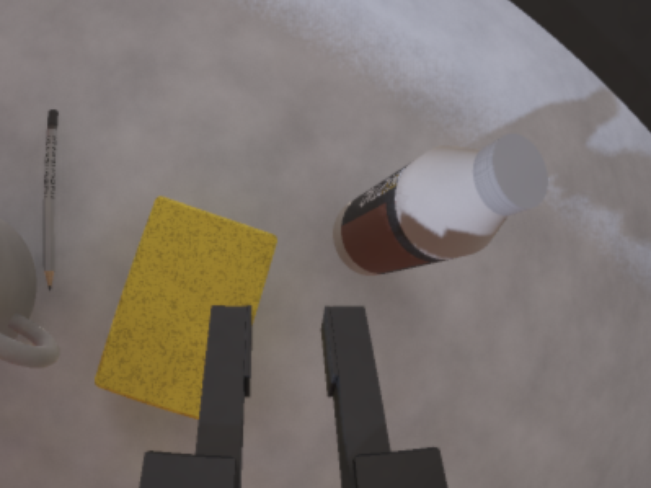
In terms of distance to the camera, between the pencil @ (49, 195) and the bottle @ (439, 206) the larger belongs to the pencil.
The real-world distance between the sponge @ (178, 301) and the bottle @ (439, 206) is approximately thirteen centimetres.
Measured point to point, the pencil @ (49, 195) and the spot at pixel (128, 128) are seven centimetres apart.
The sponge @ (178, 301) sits twenty-two centimetres from the camera.
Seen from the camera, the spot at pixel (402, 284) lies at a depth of thirty centimetres.
